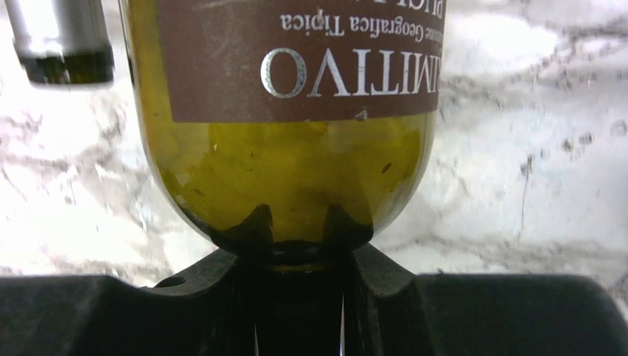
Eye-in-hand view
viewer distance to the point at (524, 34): 128 millimetres.
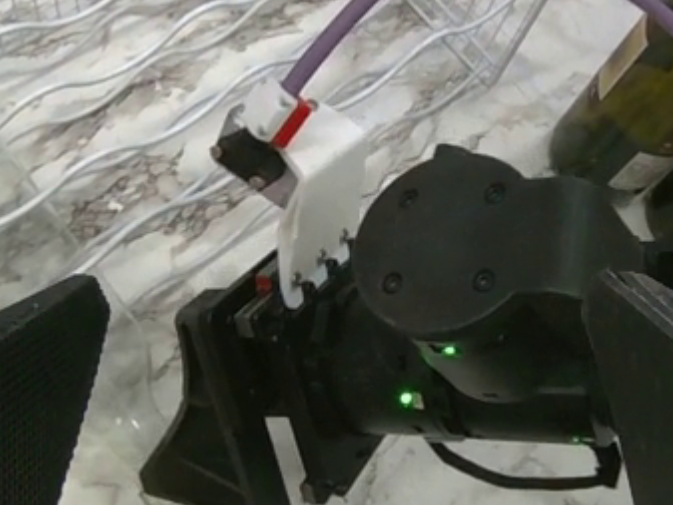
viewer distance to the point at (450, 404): 291 millimetres.
